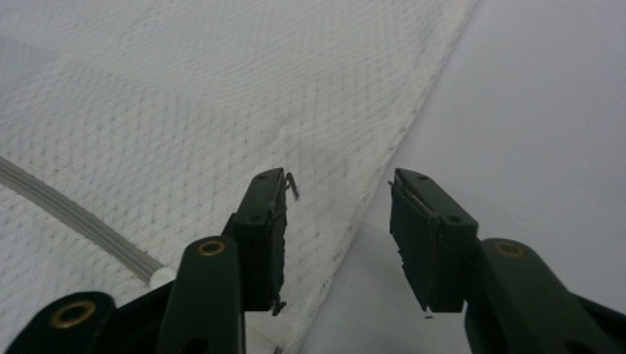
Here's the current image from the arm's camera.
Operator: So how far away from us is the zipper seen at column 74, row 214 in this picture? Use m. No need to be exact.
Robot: 0.16 m.
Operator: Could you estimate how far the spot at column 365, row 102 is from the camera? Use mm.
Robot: 185 mm.
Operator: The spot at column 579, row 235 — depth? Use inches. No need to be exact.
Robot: 6 in.
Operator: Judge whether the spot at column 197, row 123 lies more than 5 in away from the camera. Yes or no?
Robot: Yes.
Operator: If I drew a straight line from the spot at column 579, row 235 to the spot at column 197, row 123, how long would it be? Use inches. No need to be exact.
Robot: 8 in.
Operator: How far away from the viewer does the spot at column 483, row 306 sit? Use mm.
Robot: 66 mm.
